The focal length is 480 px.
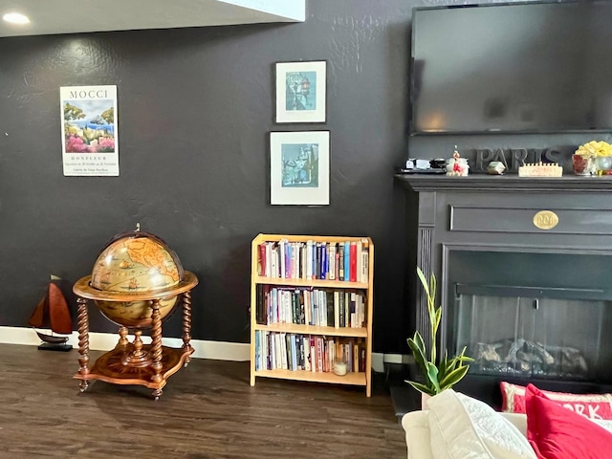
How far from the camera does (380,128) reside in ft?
9.81

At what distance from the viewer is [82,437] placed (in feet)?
7.80

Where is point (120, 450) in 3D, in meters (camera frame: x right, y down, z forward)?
(-0.88, 1.05, 2.28)

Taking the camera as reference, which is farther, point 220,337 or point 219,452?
point 220,337

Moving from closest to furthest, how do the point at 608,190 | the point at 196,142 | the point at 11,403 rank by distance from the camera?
the point at 608,190
the point at 11,403
the point at 196,142

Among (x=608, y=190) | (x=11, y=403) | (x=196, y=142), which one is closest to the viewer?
(x=608, y=190)

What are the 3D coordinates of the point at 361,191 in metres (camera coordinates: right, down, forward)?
(0.36, -0.24, 3.05)

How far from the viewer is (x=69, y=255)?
3.42 m

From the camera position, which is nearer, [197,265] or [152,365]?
[152,365]

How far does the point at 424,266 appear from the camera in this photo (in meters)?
2.49

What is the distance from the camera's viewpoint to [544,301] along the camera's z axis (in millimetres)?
2600

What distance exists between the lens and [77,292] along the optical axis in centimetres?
271

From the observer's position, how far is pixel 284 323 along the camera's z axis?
115 inches

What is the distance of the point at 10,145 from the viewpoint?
134 inches

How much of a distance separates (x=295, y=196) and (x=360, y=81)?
0.82m

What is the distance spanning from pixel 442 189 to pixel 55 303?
2.69 metres

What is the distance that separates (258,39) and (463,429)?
2.66 meters

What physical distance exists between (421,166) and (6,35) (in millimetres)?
2917

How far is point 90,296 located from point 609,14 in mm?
3195

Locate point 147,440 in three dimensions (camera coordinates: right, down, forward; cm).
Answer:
(-78, 104, 236)

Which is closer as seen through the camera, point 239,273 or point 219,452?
point 219,452

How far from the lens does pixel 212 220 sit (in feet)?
10.6

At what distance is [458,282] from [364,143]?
1027 millimetres
